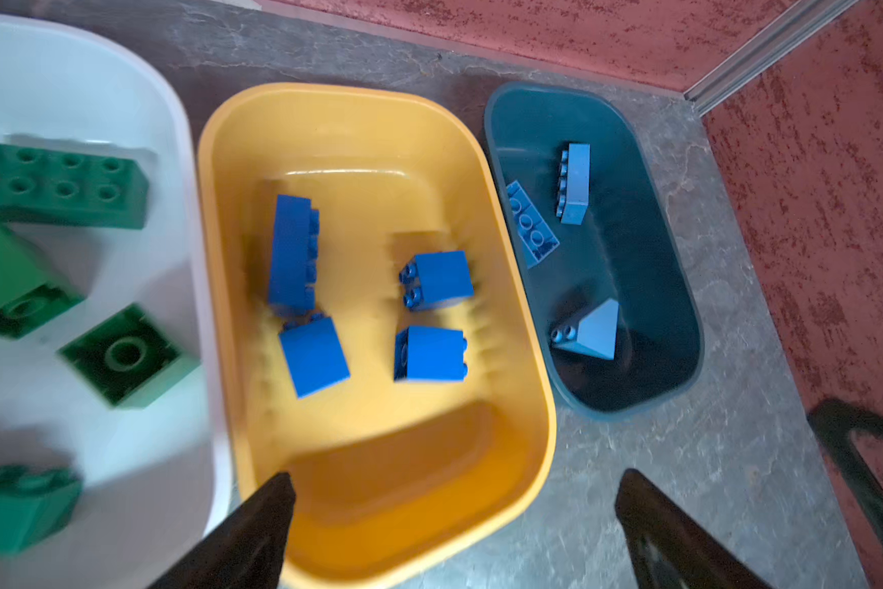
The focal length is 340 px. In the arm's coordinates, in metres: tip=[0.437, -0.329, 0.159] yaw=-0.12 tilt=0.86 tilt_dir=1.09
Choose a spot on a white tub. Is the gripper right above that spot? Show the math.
White tub: pixel (60, 87)
Where the gripper would land: (366, 450)
Error right in the image: about -0.168 m
Error up in the image: about 0.163 m
Image right, in the arm's axes = (cos(yaw), sin(yaw)) = (cos(-0.12), sin(-0.12)) = (0.993, -0.120)
Image up, in the arm's axes = (-sin(yaw), cos(yaw)) = (0.120, 0.993)
Move = error right * image right + error up * image up = -0.168 * (0.993, -0.120) + 0.163 * (0.120, 0.993) = (-0.147, 0.182) m
New position = tip + move = (0.437, -0.329) + (-0.147, 0.182) = (0.290, -0.147) m
Length of the move = sqrt((-0.147)^2 + 0.182^2) = 0.234 m
Lined up (within 0.02 m)? 0.234 >= 0.02, so no
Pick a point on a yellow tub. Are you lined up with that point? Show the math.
Yellow tub: pixel (416, 465)
Where the gripper would land: (366, 450)
Error right in the image: about 0.033 m
Error up in the image: about -0.010 m
Image right, in the arm's axes = (cos(yaw), sin(yaw)) = (cos(-0.12), sin(-0.12)) = (0.993, -0.120)
Image up, in the arm's axes = (-sin(yaw), cos(yaw)) = (0.120, 0.993)
Move = error right * image right + error up * image up = 0.033 * (0.993, -0.120) + (-0.010) * (0.120, 0.993) = (0.032, -0.014) m
New position = tip + move = (0.437, -0.329) + (0.032, -0.014) = (0.469, -0.343) m
Length of the move = sqrt(0.032^2 + (-0.014)^2) = 0.035 m
Lined up (within 0.02 m)? 0.035 >= 0.02, so no
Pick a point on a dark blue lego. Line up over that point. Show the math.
Dark blue lego: pixel (430, 351)
Where the gripper would land: (366, 450)
Error right in the image: about 0.031 m
Error up in the image: about 0.055 m
Image right, in the arm's axes = (cos(yaw), sin(yaw)) = (cos(-0.12), sin(-0.12)) = (0.993, -0.120)
Image up, in the arm's axes = (-sin(yaw), cos(yaw)) = (0.120, 0.993)
Move = error right * image right + error up * image up = 0.031 * (0.993, -0.120) + 0.055 * (0.120, 0.993) = (0.037, 0.051) m
New position = tip + move = (0.437, -0.329) + (0.037, 0.051) = (0.474, -0.278) m
Length of the move = sqrt(0.037^2 + 0.051^2) = 0.063 m
Lined up before moving (within 0.02 m)? 0.063 >= 0.02, so no
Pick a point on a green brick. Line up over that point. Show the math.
Green brick: pixel (104, 183)
Where the gripper would land: (366, 450)
Error right in the image: about -0.148 m
Error up in the image: about 0.128 m
Image right, in the arm's axes = (cos(yaw), sin(yaw)) = (cos(-0.12), sin(-0.12)) = (0.993, -0.120)
Image up, in the arm's axes = (-sin(yaw), cos(yaw)) = (0.120, 0.993)
Move = error right * image right + error up * image up = -0.148 * (0.993, -0.120) + 0.128 * (0.120, 0.993) = (-0.132, 0.145) m
New position = tip + move = (0.437, -0.329) + (-0.132, 0.145) = (0.305, -0.184) m
Length of the move = sqrt((-0.132)^2 + 0.145^2) = 0.196 m
Lined up before moving (within 0.02 m)? 0.196 >= 0.02, so no
